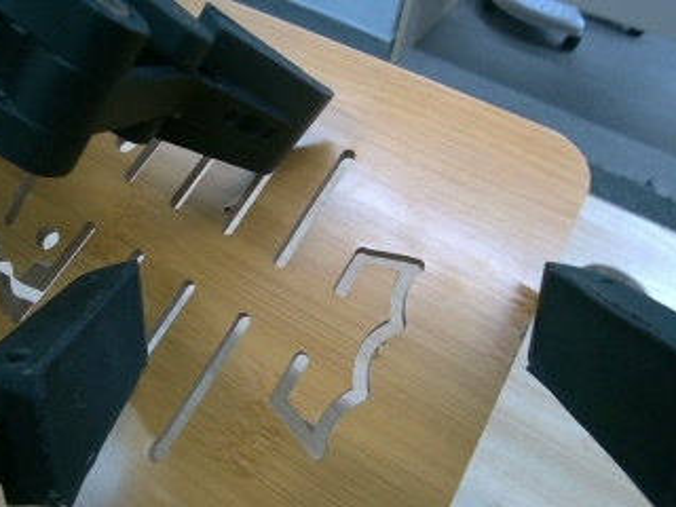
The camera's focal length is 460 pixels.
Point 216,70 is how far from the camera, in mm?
Approx. 82 mm
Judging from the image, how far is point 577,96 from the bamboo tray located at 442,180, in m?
Approx. 1.672 m
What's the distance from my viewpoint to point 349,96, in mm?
Approx. 110 mm
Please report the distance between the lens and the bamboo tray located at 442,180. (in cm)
Approx. 10.0 cm
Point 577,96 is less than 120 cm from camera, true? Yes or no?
No
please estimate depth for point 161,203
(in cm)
Approx. 10.0 cm
